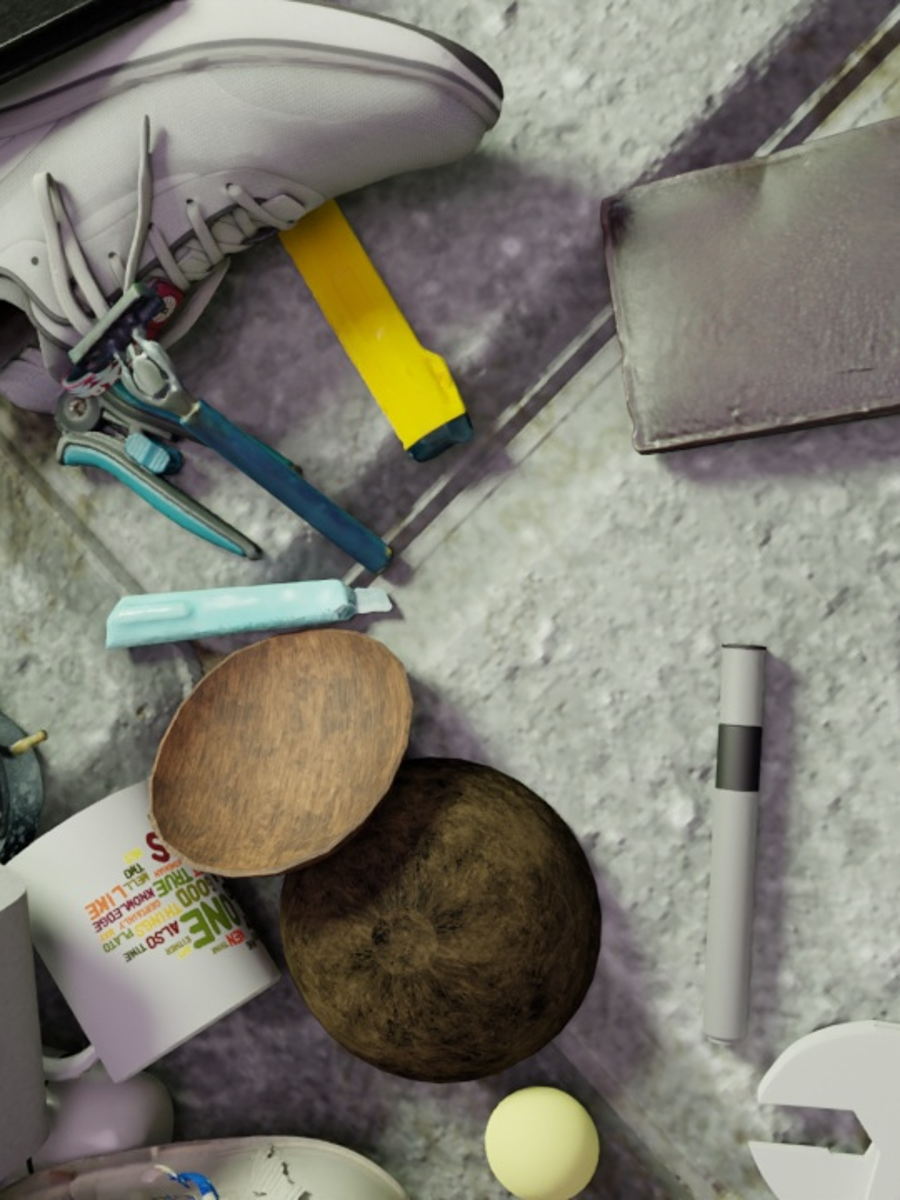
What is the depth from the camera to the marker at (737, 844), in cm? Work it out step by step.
Edges: (745, 645), (722, 1042)
Actual size parallel to the image plane: about 14.1 cm
Size in the image = sqrt((745 - 722)^2 + (1042 - 645)^2) = 398 px
Focal length: about 1530 px
Depth = focal length * actual size / size in the image = 1530 * 14.1 / 398 = 54.2 cm
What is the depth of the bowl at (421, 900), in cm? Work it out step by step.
Edges: (440, 758), (440, 1082)
Actual size parallel to the image plane: about 11.9 cm
Size in the image = 1082 - 758 = 324 px
Depth = focal length * actual size / size in the image = 1530 * 11.9 / 324 = 56.2 cm
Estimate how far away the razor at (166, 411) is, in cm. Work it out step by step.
Edges: (137, 281), (370, 570)
Actual size parallel to the image plane: about 13.8 cm
Size in the image = sqrt((370 - 137)^2 + (570 - 281)^2) = 371 px
Depth = focal length * actual size / size in the image = 1530 * 13.8 / 371 = 56.9 cm
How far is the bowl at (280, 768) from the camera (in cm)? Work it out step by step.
Edges: (156, 753), (404, 753)
Actual size parallel to the image plane: about 9.3 cm
Size in the image = 404 - 156 = 248 px
Depth = focal length * actual size / size in the image = 1530 * 9.3 / 248 = 57.4 cm
